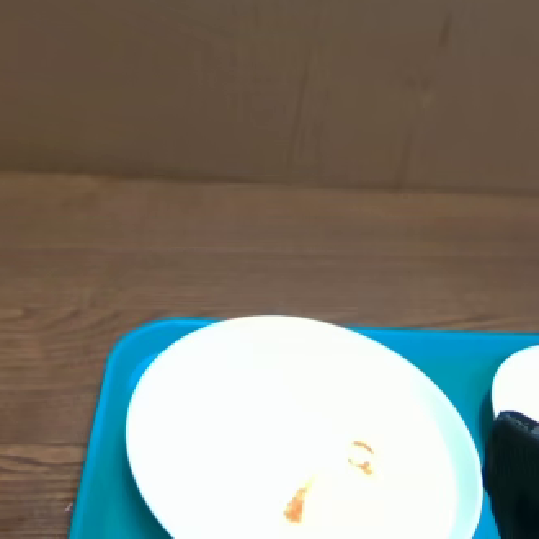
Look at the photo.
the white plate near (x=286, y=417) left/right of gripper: right
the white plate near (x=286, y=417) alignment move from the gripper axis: 3.4cm to the right / 15.4cm down
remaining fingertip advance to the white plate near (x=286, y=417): 16.3cm
